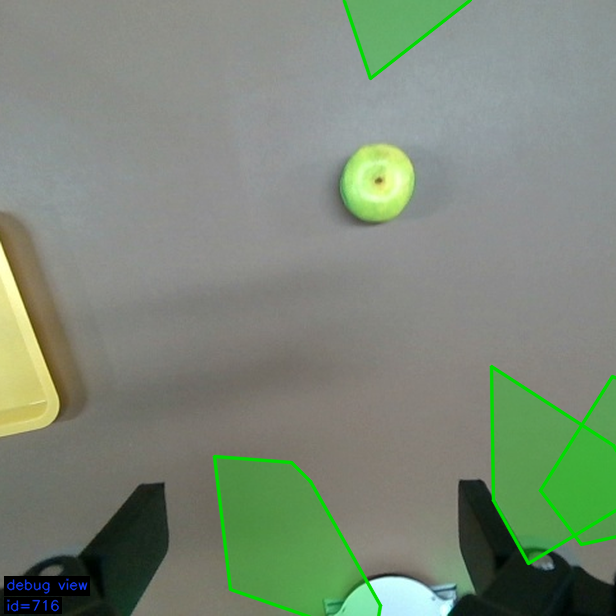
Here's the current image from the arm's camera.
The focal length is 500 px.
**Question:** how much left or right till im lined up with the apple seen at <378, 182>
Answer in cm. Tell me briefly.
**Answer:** 4.6 cm right.

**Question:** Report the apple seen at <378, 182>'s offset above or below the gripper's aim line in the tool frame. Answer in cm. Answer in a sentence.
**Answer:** It's 14.7 cm up.

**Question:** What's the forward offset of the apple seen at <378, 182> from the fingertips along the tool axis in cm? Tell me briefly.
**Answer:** Looks like 35.3 cm.

